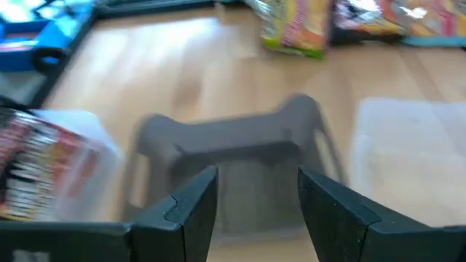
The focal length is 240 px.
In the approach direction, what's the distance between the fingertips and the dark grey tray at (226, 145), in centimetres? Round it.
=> around 20 centimetres
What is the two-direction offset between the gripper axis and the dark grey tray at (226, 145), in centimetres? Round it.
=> left: 2 centimetres and down: 7 centimetres
